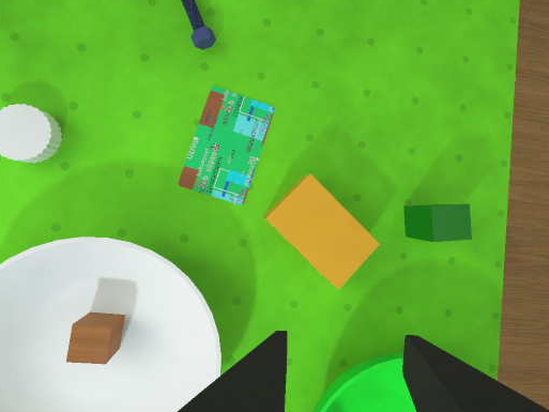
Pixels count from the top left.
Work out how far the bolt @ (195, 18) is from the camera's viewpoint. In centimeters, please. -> ~24.5 cm
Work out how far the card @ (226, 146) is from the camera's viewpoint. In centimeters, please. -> ~25.9 cm
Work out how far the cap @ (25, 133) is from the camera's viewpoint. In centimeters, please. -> ~23.4 cm
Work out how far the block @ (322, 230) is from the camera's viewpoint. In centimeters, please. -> ~23.5 cm
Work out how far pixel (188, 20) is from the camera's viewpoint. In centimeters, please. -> ~25.7 cm
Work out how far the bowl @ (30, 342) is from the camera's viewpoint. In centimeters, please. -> ~24.1 cm
